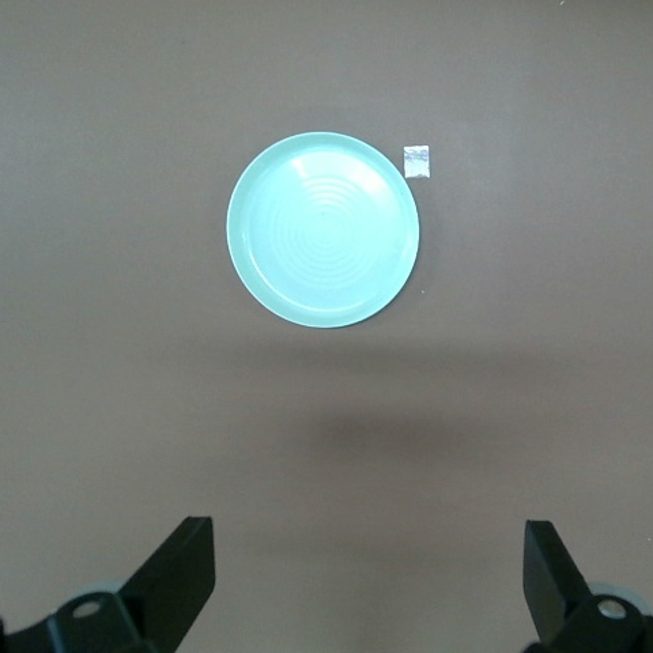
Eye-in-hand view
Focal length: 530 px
Question: The gripper should point straight at the small white scrap at pixel <416, 161>. How far must it move in each in-plane direction? Tell me briefly.
Answer: 2.2 centimetres right and 19.6 centimetres up.

Question: Robot self-check: advance 65 centimetres in gripper direction; still short of the small white scrap at pixel <416, 161>? Reply YES or NO.
Answer: NO

